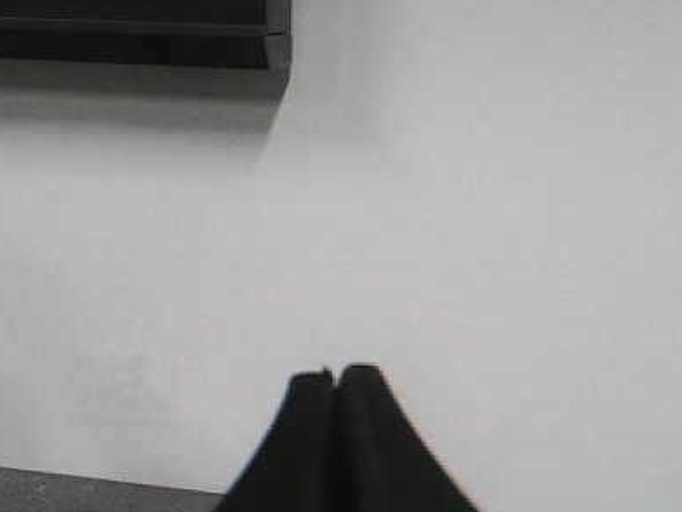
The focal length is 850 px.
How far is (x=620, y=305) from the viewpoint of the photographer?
1.742 feet

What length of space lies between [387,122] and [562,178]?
0.368 ft

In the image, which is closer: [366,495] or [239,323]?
[366,495]

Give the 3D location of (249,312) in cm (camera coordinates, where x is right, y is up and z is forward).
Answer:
(-6.2, -3.8, 58.0)

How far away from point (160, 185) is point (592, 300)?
0.288m

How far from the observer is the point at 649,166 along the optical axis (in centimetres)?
50.3

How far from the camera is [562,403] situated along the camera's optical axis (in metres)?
0.557

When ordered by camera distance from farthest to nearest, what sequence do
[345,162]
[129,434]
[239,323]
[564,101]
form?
[129,434]
[239,323]
[345,162]
[564,101]

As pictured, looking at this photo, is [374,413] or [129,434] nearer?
[374,413]

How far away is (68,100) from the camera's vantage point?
0.562 metres

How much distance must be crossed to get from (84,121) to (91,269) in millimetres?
103

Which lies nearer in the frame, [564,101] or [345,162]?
[564,101]

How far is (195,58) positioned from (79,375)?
26.8 centimetres

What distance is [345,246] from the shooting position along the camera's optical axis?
0.554 metres

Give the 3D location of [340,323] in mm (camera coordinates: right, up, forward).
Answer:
(-1, -44, 571)

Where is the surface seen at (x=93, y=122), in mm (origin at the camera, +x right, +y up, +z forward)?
(-165, 88, 562)

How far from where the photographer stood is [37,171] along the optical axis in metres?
0.580

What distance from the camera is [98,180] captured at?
0.574 m

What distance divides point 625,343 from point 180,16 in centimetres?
33.3

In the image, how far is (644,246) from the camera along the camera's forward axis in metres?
0.517

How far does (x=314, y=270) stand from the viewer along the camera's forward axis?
22.17 inches

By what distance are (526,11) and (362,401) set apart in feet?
1.432

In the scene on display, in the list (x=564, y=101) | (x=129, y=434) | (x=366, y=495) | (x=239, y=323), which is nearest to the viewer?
(x=366, y=495)
